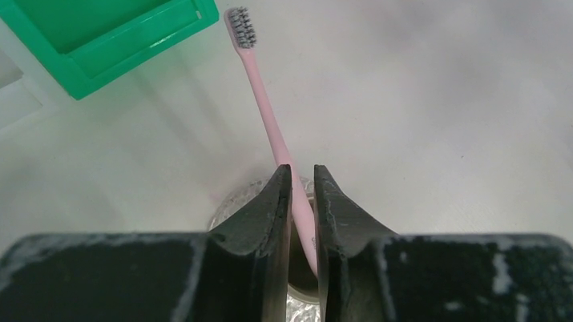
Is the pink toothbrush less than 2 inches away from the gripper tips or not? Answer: No.
